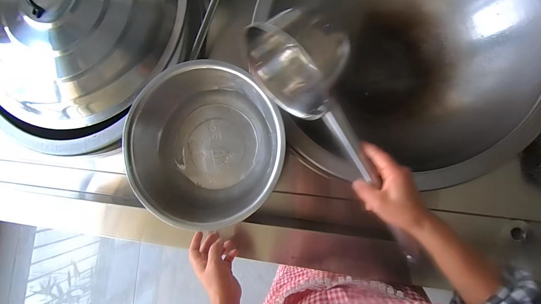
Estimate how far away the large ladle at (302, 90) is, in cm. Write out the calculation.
Endpoints: (324, 12), (404, 253)
Actual size: about 38.4 cm
Size in the image = sqrt((404 - 324)^2 + (253 - 12)^2) = 254 px
Focal length: about 250 px
Depth = focal length * actual size / size in the image = 250 * 38.4 / 254 = 37.8 cm
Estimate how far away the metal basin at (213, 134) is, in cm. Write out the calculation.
Endpoints: (204, 59), (204, 230)
Actual size: about 35.6 cm
Size in the image = 230 - 59 = 171 px
Depth = focal length * actual size / size in the image = 250 * 35.6 / 171 = 52.0 cm
